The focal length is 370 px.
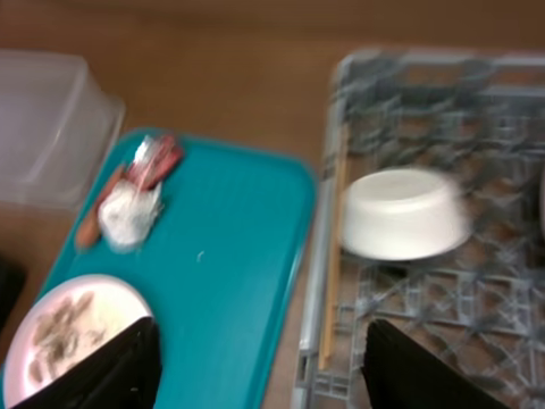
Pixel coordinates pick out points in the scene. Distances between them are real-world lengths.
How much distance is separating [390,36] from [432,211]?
13.35 inches

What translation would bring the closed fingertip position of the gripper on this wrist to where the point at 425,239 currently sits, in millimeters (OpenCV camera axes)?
(131, -5, 218)

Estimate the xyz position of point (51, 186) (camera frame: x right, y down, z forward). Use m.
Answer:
(-0.274, -0.022, 0.446)

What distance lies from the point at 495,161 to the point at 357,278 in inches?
8.35

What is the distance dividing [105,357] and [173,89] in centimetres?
55.2

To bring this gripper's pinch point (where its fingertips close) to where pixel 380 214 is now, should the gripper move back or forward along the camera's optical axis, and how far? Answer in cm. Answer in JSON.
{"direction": "forward", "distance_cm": 23.4}

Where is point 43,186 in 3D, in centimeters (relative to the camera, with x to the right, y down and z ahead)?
(-27.6, -2.1, 43.3)

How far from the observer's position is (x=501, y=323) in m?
0.370

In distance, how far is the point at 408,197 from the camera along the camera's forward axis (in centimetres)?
32.2

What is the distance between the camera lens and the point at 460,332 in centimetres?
37.6

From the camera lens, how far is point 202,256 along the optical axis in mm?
453

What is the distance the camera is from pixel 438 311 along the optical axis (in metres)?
0.384

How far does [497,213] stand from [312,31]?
0.368 metres

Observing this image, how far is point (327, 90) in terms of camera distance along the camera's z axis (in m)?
0.524

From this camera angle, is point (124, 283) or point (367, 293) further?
point (124, 283)

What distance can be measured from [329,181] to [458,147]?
19.4 cm

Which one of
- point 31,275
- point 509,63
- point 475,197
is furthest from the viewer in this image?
point 31,275

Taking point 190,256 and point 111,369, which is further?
point 190,256

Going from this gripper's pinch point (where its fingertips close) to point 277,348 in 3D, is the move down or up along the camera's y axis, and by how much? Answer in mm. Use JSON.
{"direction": "down", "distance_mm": 122}

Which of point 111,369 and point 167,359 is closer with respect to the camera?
point 111,369

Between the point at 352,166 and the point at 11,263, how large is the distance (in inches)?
18.73

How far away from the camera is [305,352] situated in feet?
1.008

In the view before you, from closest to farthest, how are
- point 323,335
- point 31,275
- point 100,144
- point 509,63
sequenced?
point 323,335 → point 509,63 → point 31,275 → point 100,144

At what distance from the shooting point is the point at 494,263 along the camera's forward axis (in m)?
0.391

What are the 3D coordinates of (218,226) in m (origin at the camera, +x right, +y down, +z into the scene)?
(-0.069, 0.028, 0.466)

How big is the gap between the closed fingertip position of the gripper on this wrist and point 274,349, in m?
0.319

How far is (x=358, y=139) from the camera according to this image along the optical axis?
470mm
